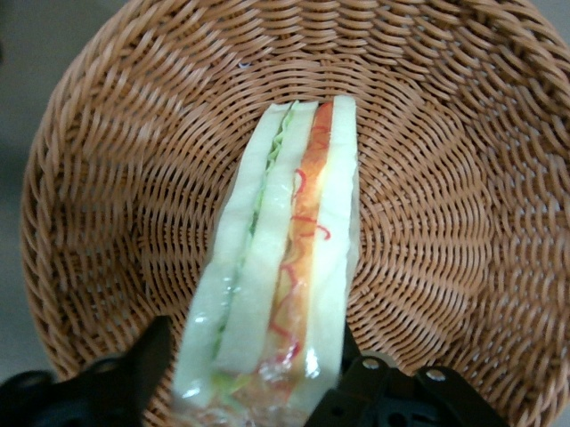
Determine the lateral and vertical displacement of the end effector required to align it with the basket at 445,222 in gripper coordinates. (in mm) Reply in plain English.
In gripper coordinates, pointing the fingers straight at the basket at 445,222 calls for a shift of 105 millimeters to the right and 43 millimeters up.

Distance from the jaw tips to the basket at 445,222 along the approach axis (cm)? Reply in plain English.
The approach depth from the fingertips to the basket at 445,222 is about 4.4 centimeters.

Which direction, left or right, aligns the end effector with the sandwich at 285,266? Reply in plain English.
To line up with the sandwich at 285,266, the gripper must shift right.

